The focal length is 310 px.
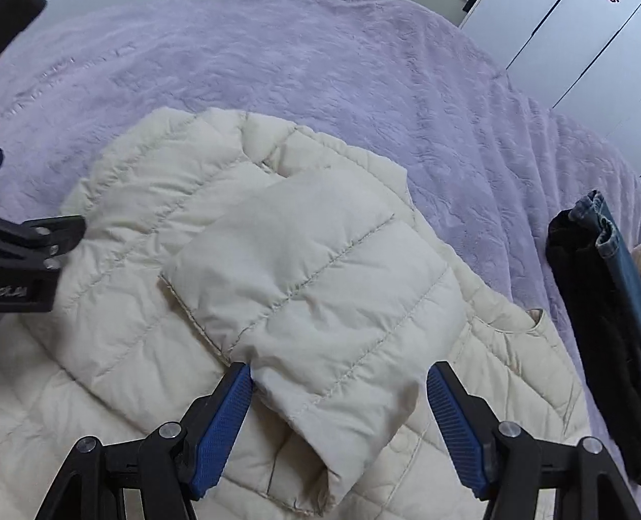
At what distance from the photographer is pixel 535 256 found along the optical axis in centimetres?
28.7

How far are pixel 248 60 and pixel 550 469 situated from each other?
1.365 feet

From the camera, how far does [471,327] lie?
0.183 m

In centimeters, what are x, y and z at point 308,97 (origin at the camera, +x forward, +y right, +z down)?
(30.1, -1.5, -17.4)

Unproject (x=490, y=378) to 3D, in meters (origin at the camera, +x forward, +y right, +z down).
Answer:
(0.165, 0.107, 0.074)

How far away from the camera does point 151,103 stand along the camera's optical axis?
0.220 m

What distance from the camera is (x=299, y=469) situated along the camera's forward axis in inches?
4.23

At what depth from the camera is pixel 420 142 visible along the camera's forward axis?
0.324 metres

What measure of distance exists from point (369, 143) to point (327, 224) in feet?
0.612

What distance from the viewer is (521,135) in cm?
46.9

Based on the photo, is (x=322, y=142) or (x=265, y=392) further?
(x=322, y=142)

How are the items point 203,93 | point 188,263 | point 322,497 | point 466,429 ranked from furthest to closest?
point 203,93
point 188,263
point 322,497
point 466,429

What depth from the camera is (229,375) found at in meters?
0.099

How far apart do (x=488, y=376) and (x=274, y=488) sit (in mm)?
143

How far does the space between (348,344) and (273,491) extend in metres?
0.073

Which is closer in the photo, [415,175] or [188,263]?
[188,263]

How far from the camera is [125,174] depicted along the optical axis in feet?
0.486

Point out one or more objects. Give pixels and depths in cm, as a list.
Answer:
- purple blanket (297,69): 33.1 cm
- cream quilted jacket (153,399): 10.5 cm
